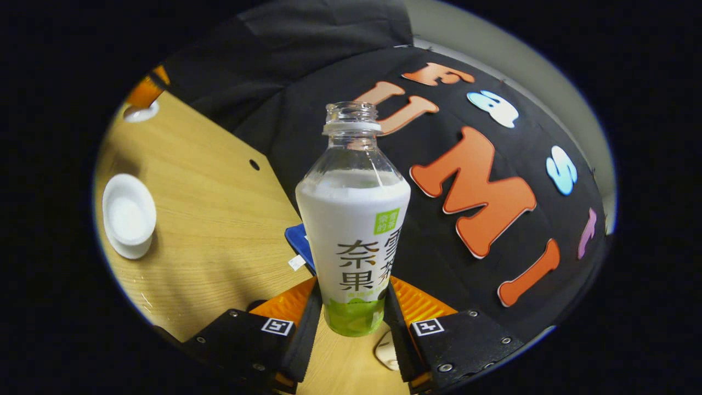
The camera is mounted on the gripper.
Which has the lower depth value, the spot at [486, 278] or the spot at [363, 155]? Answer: spot at [363, 155]
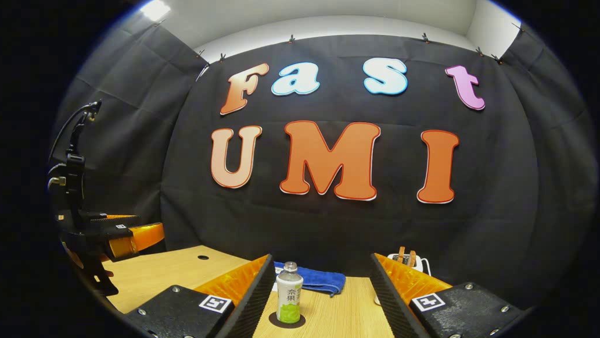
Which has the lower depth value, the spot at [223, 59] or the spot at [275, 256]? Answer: spot at [275, 256]
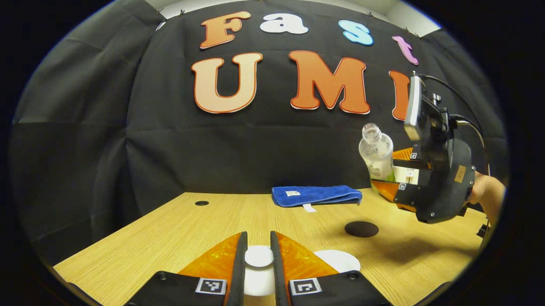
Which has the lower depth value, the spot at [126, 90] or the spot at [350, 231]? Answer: spot at [350, 231]
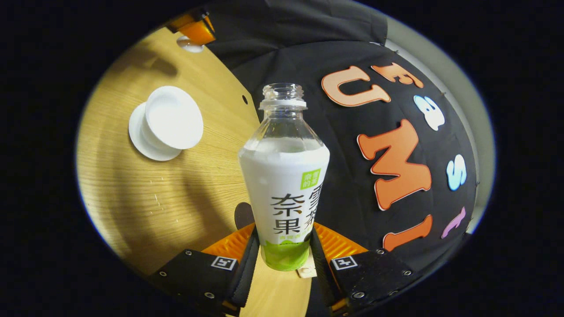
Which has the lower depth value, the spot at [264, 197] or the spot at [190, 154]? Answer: spot at [264, 197]
